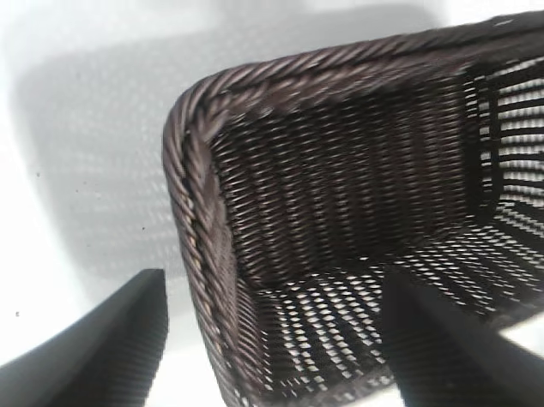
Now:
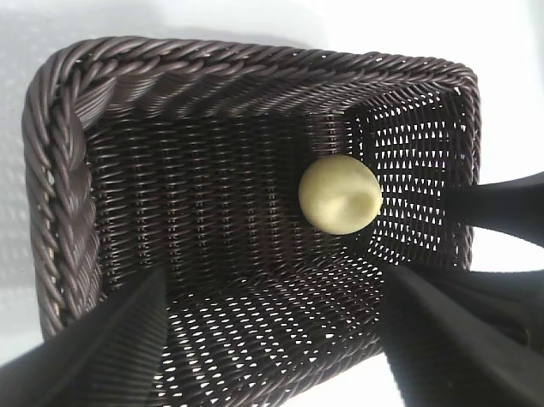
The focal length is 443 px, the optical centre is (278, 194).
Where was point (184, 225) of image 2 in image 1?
[303, 213]
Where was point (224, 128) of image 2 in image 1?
[332, 115]
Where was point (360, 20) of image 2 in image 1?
out of view
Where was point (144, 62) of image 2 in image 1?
[254, 87]
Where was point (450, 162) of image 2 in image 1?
out of view
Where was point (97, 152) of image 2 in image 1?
[221, 157]
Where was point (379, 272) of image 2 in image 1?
[511, 241]
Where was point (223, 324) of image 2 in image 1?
[350, 302]
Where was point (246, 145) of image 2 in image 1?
[356, 127]
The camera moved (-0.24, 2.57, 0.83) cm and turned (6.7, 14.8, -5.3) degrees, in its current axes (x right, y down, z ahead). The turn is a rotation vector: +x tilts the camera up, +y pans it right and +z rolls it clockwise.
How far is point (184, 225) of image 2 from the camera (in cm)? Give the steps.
In image 1: (303, 213)
Lens distortion: small
Corrected for the turn = (303, 213) rotated by (-6.7, -14.8, 5.3) degrees = (183, 263)
Parallax in y = 263 - 225 = 38 px
Pixels from centre = 263 - 194 = 69 px
Depth = (focal length × move down - pixels from centre × move ahead) / parallax = (443 × 2.57 - 69 × 0.83) / 38 = (1138.51 - 57.27) / 38 = 1081.24 / 38 = 28.5 cm
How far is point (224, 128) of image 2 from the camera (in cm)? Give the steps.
In image 1: (332, 115)
Lens distortion: small
Corrected for the turn = (332, 115) rotated by (-6.7, -14.8, 5.3) degrees = (222, 168)
Parallax in y = 168 - 128 = 40 px
Pixels from centre = 168 - 194 = -26 px
Depth = (focal length × move down - pixels from centre × move ahead) / parallax = (443 × 2.57 - (-26) × 0.83) / 40 = (1138.51 - (-21.58)) / 40 = 1160.09 / 40 = 29.0 cm
